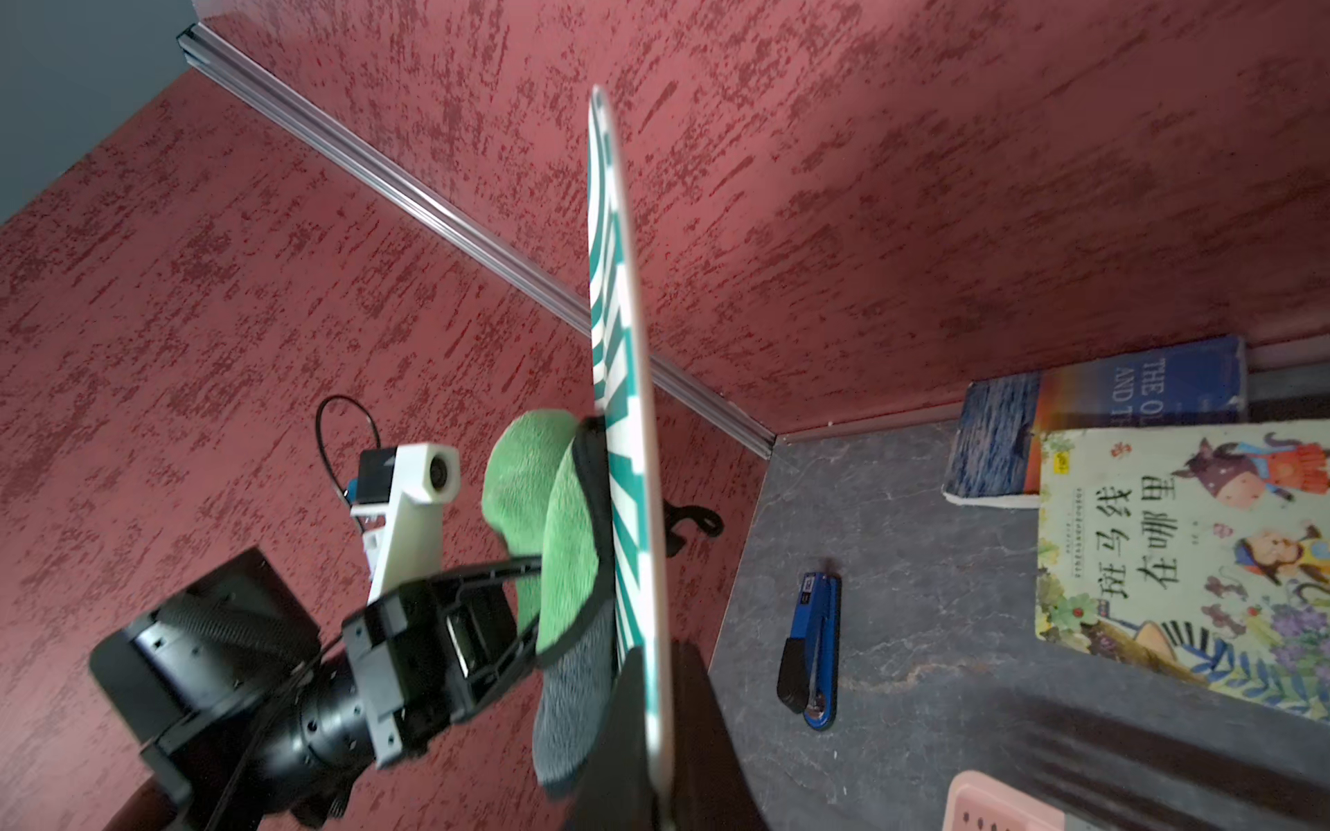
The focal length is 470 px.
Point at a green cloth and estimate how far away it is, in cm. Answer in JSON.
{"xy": [533, 503], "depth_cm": 24.0}
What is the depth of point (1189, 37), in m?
0.255
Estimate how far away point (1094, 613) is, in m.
0.366
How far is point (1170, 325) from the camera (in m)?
0.398
